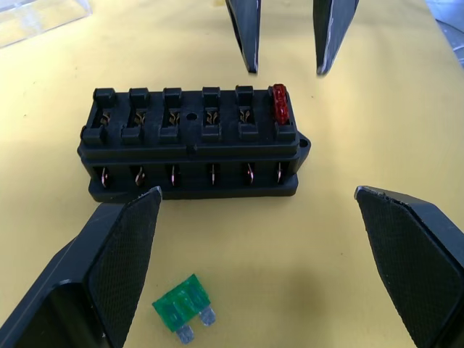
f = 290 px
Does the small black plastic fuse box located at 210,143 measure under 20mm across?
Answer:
No
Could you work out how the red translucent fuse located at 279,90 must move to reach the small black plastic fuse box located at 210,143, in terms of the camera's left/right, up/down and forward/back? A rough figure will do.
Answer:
30mm to the left, then 24mm down, then 8mm back
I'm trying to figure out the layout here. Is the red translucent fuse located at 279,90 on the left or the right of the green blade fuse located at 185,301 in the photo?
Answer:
Right
